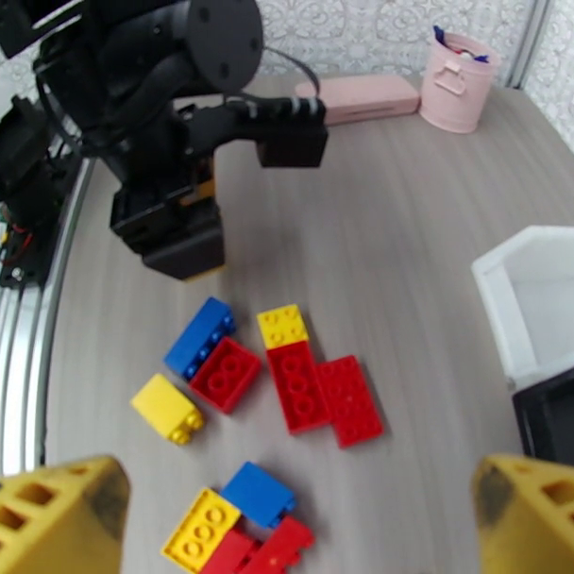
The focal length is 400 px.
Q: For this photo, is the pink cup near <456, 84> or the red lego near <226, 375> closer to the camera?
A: the red lego
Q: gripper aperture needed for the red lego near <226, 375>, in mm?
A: 37 millimetres
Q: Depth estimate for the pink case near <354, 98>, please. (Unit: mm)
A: 447 millimetres
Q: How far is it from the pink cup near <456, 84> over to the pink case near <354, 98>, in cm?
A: 13 centimetres
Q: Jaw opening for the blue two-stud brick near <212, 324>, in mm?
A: 25 millimetres
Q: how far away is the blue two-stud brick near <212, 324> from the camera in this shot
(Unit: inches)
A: 11 inches
